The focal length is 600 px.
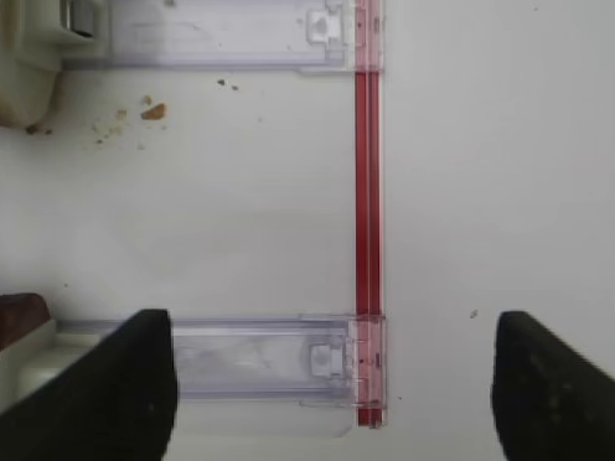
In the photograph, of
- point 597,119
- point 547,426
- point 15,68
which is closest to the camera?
point 547,426

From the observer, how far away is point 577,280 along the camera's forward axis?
0.254 metres

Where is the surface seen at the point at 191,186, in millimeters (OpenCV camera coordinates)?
(-49, -19, 258)

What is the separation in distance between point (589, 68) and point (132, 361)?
22.5 cm

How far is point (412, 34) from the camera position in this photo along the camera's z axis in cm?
24.9

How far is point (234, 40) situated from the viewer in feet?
0.830

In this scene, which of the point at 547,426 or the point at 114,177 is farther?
the point at 114,177

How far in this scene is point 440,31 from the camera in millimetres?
248

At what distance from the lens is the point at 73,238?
263mm

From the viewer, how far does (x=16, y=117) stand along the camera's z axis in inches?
8.30

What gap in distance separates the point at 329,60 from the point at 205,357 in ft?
0.448

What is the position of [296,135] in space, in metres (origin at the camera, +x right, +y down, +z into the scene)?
(-0.004, -0.040, 0.255)

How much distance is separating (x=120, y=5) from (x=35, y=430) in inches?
8.49

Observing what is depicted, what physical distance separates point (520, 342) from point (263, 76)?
180 mm

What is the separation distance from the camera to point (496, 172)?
25.2 cm

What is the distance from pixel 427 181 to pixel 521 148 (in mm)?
42

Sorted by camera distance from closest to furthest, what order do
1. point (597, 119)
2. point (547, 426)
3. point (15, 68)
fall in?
point (547, 426) → point (15, 68) → point (597, 119)

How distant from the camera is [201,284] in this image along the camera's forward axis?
0.261m

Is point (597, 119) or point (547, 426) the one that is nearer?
point (547, 426)

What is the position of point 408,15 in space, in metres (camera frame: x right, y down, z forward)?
(0.042, -0.091, 0.249)

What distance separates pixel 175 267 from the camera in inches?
10.29

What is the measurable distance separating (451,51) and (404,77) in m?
0.023
